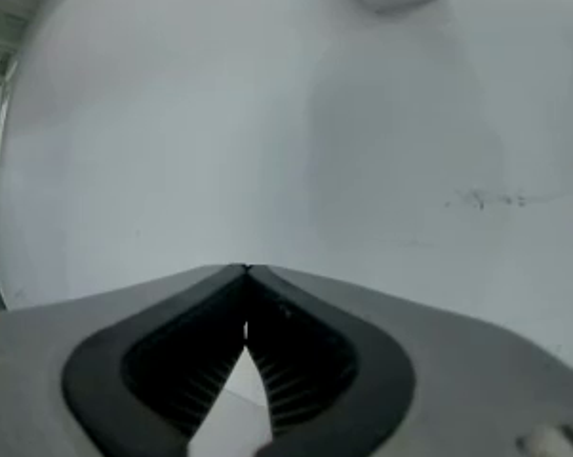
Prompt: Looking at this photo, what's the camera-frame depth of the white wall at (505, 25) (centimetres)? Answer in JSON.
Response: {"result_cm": 20.8}

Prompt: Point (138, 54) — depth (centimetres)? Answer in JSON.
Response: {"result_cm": 52.8}

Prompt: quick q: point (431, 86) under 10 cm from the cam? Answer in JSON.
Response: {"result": false}

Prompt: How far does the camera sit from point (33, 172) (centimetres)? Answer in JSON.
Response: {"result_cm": 104.3}

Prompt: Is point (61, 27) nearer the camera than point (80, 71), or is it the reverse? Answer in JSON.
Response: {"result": "point (80, 71)"}

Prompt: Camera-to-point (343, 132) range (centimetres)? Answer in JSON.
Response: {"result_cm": 31.8}

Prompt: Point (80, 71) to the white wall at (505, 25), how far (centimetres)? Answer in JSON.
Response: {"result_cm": 111.0}

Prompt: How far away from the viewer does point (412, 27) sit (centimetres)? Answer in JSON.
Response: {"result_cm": 25.5}

